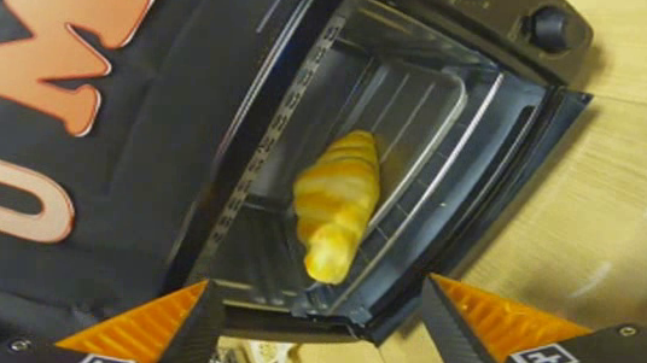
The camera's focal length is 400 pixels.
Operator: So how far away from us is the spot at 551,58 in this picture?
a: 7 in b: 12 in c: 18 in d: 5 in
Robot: a
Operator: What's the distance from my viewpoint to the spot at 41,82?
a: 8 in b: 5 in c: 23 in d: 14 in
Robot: c
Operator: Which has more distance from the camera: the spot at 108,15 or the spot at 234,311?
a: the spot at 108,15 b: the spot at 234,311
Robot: a
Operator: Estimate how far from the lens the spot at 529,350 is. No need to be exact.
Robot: 3 in.
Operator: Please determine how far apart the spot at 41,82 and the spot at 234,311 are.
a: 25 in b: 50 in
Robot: a
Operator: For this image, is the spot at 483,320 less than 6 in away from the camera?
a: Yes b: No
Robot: a
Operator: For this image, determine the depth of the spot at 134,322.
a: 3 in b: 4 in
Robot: b
